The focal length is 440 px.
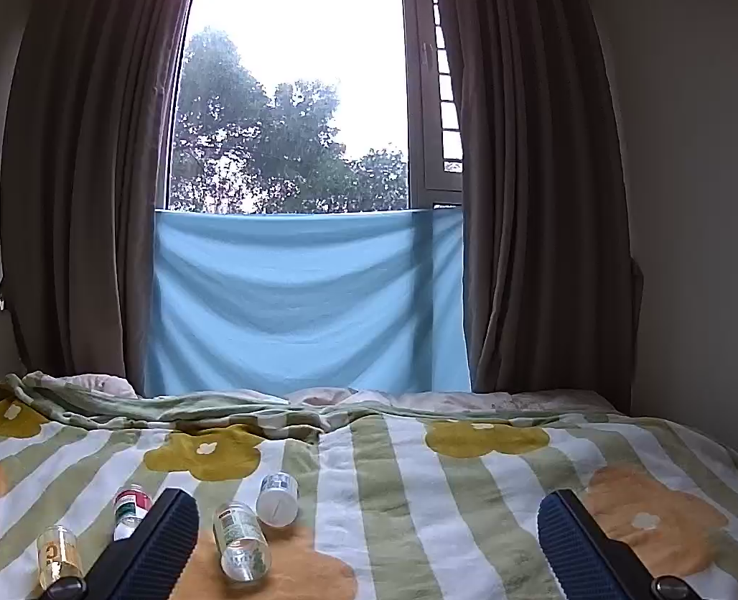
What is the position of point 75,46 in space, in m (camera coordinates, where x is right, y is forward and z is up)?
(-1.011, 1.116, 0.959)

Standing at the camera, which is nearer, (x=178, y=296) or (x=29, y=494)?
(x=29, y=494)

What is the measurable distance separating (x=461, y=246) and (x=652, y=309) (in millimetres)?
661

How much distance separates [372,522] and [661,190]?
3.927 feet

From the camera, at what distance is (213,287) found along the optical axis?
135.7 cm

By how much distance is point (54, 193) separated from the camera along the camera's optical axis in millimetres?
1131

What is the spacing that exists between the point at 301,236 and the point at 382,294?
0.325 m

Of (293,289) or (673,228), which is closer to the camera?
(673,228)

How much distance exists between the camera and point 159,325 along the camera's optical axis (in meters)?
1.323

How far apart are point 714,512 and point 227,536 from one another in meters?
0.706

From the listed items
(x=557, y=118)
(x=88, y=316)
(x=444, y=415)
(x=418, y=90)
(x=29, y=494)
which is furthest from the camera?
(x=418, y=90)

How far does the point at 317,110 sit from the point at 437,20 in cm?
58.7

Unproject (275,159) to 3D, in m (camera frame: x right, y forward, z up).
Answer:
(-0.313, 1.431, 0.484)

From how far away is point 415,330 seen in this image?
148.5 cm

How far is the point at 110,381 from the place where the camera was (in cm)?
98.3

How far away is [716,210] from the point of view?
0.852 m

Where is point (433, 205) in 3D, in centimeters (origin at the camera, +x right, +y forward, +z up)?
(21.4, 145.8, 32.1)

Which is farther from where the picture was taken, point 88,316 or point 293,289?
point 293,289

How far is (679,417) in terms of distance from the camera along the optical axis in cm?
100.1

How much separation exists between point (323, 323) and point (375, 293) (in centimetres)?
19.8

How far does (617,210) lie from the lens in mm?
1239

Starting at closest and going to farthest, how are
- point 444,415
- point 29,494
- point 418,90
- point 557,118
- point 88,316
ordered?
point 29,494
point 444,415
point 88,316
point 557,118
point 418,90

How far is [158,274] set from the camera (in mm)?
1327
